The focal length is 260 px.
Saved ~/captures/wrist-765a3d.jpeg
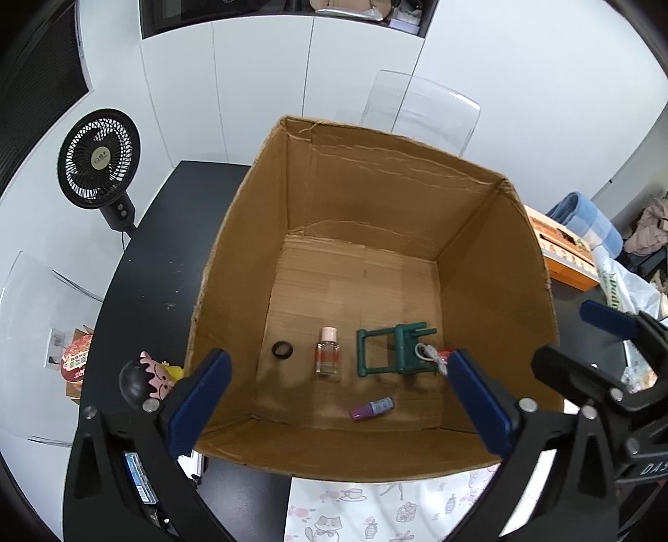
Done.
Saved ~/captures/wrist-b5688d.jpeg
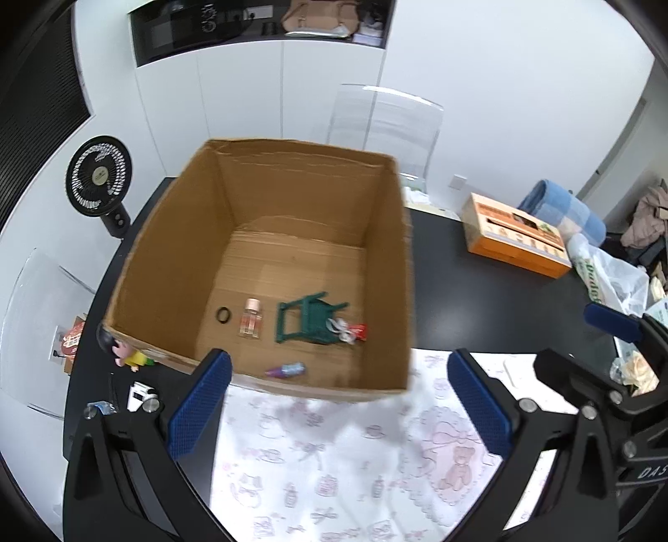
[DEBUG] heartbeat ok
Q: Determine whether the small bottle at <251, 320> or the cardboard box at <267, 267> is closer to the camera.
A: small bottle
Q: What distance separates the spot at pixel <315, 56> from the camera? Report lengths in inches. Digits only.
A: 30.6
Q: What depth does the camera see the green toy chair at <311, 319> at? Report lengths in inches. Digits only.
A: 14.3
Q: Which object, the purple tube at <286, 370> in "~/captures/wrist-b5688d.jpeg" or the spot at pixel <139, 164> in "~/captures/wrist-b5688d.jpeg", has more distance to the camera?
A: spot at pixel <139, 164> in "~/captures/wrist-b5688d.jpeg"
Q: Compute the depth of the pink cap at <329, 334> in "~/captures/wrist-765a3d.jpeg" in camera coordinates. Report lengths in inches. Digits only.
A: 12.8
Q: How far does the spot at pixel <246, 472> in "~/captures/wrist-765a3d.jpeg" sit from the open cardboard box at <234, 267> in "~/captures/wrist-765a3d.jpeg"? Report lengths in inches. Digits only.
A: 11.2
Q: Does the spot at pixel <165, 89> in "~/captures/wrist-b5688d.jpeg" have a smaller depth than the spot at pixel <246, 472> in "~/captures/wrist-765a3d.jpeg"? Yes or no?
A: No.
